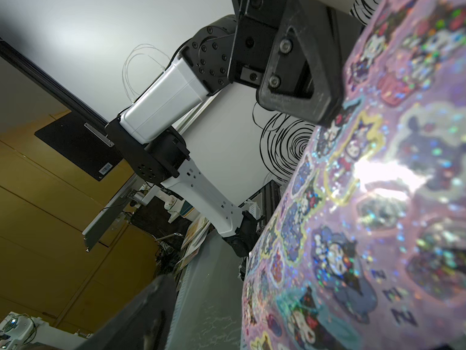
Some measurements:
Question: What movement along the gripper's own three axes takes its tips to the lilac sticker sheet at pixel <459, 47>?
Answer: 4.6 cm right, 9.0 cm up and 0.7 cm back.

